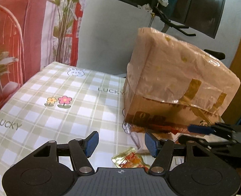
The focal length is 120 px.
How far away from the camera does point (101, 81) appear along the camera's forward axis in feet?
1.47

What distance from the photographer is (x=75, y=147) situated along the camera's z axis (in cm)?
8.1

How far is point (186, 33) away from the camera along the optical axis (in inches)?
44.97

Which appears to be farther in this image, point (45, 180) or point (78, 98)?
point (78, 98)

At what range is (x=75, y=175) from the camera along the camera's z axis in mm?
54

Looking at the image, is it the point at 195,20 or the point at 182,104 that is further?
the point at 195,20

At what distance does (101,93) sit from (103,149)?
199 mm

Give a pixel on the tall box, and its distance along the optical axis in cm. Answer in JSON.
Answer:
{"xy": [177, 85], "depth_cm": 22.7}

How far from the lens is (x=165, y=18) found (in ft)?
3.67

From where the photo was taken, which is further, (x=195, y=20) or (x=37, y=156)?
(x=195, y=20)

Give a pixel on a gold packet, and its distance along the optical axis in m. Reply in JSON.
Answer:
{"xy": [130, 160], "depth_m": 0.220}

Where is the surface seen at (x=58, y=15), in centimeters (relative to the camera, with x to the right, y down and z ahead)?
(-29.0, -39.3, 41.8)

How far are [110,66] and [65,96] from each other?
1.24m

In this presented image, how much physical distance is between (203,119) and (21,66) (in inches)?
24.41

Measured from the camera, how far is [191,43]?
1.18m

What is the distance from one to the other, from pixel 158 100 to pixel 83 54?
3.605ft

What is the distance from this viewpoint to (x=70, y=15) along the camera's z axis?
1.661ft

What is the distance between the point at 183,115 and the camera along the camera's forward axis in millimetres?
272

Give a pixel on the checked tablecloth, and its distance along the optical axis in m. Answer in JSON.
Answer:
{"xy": [63, 99], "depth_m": 0.318}

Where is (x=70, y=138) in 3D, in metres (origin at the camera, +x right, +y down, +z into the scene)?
(-0.106, 0.084, 0.228)
